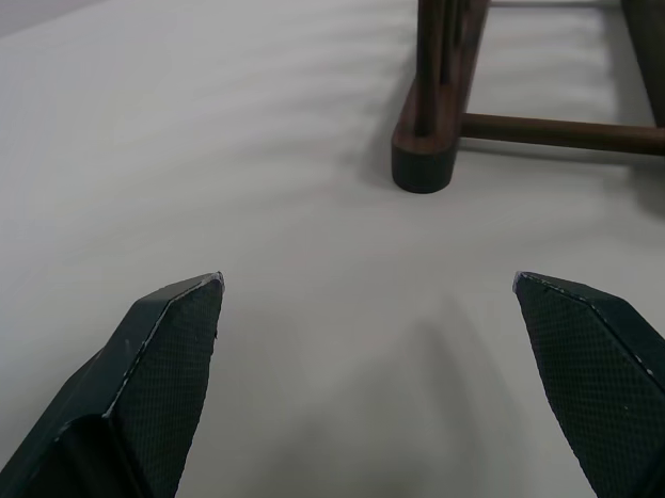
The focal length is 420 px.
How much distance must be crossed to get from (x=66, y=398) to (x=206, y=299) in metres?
0.036

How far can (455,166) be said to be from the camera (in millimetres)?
177

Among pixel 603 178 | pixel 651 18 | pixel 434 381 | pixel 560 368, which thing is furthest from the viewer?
pixel 651 18

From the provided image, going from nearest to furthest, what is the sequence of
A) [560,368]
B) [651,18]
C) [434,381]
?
[560,368], [434,381], [651,18]

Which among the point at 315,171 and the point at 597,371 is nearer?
the point at 597,371

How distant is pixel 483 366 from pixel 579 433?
0.041 m

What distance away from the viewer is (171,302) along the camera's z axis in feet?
0.243

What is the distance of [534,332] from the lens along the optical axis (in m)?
0.094

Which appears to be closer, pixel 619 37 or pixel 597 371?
pixel 597 371

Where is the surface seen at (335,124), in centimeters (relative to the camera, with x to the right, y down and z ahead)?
(0.2, -6.1, 20.5)

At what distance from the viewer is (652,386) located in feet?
0.197

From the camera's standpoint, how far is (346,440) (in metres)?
0.106

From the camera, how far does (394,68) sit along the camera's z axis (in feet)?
0.767

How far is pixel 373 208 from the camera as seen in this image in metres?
0.166

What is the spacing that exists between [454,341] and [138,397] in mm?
90

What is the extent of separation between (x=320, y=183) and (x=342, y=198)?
13 mm

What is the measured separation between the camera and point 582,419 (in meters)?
0.075

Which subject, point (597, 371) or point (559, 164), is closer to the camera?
point (597, 371)

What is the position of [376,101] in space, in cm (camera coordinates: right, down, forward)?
(2.2, -7.5, 21.4)

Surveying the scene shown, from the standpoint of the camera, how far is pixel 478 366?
11.8cm

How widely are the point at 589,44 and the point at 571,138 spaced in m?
0.109

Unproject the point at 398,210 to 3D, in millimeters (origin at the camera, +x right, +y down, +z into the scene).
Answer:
(26, -15, 164)
